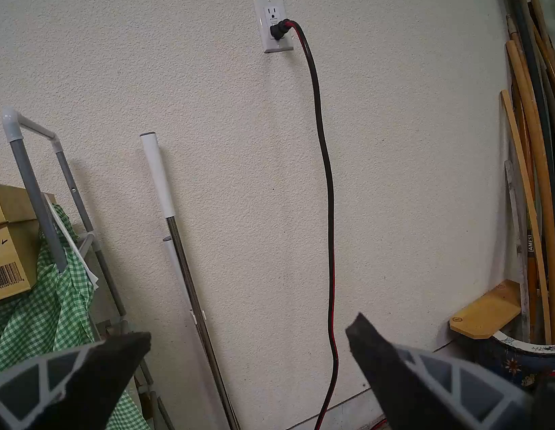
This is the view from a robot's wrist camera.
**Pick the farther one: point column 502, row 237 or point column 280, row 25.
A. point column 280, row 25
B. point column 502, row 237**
B

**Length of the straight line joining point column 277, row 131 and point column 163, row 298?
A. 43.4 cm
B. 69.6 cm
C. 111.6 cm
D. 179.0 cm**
A

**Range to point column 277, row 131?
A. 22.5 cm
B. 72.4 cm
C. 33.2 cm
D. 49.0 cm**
B

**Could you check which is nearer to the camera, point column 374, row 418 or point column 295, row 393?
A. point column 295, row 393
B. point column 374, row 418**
A

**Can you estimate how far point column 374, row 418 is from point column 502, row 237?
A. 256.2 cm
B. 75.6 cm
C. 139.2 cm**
B

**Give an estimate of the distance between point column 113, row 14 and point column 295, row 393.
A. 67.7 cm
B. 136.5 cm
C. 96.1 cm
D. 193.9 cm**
C

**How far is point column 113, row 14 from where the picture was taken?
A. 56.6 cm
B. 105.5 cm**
A

